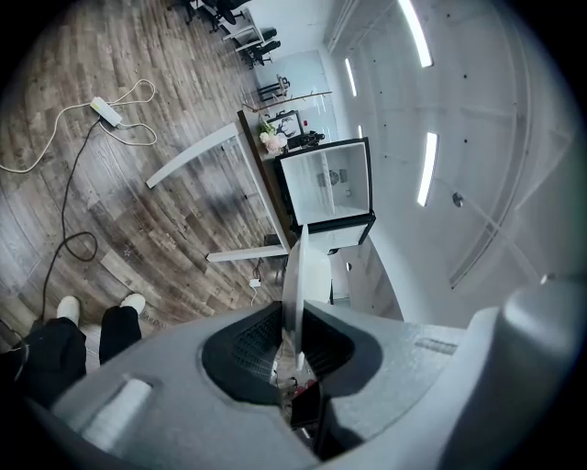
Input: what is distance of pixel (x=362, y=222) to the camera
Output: Maybe 0.732 metres.
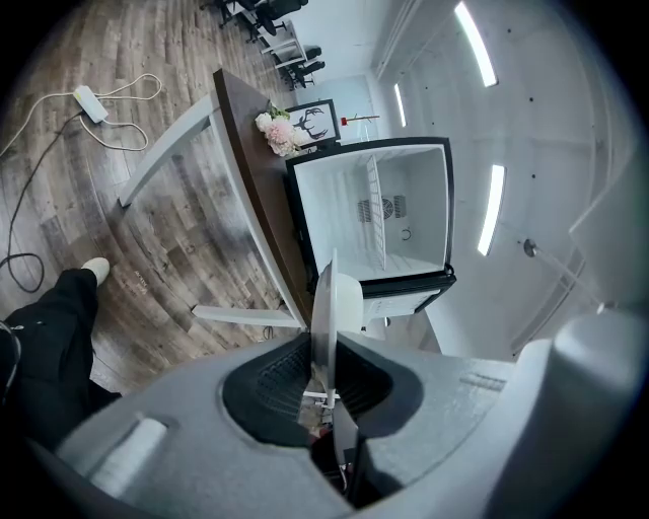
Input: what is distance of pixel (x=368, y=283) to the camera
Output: Maybe 0.492 metres.
